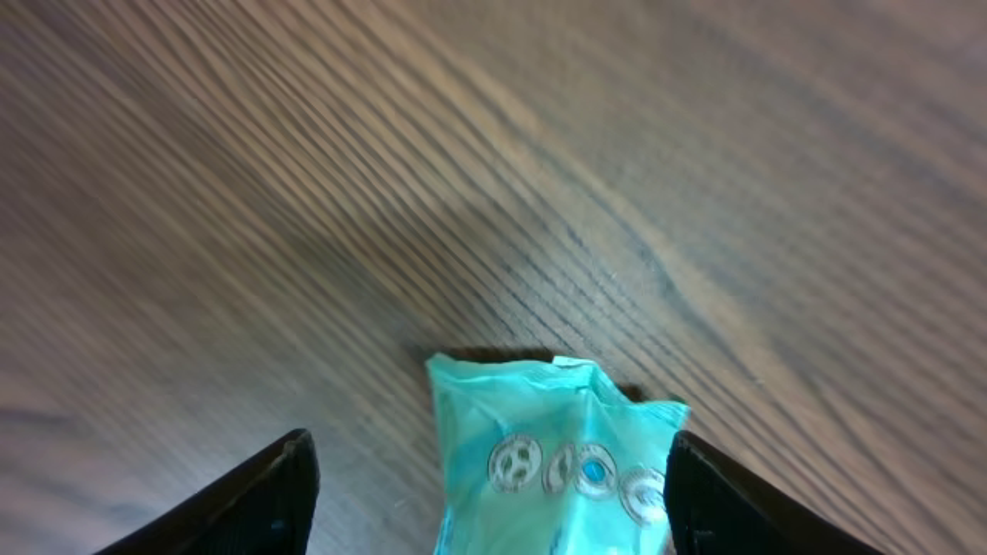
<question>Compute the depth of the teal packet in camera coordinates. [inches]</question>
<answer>6.0</answer>
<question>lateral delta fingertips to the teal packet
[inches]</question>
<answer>0.8 right</answer>
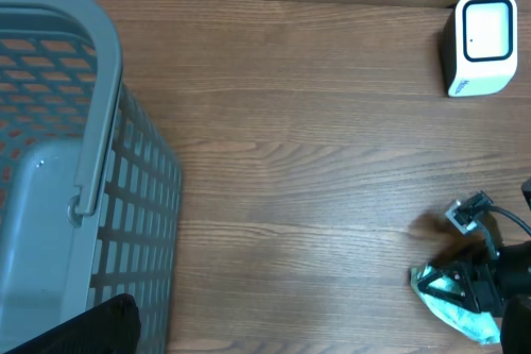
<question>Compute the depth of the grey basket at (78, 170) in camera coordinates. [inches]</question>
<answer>8.8</answer>
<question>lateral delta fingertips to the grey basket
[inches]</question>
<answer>6.1 left</answer>
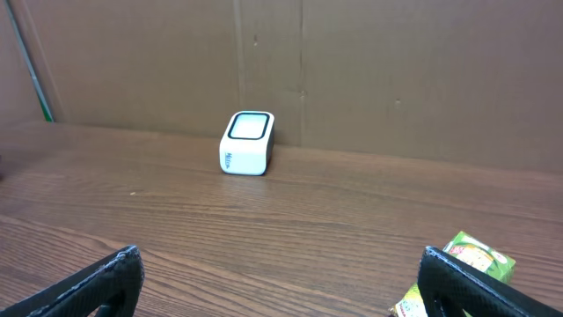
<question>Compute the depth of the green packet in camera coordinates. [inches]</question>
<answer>11.1</answer>
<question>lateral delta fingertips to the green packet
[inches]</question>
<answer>7.5 right</answer>
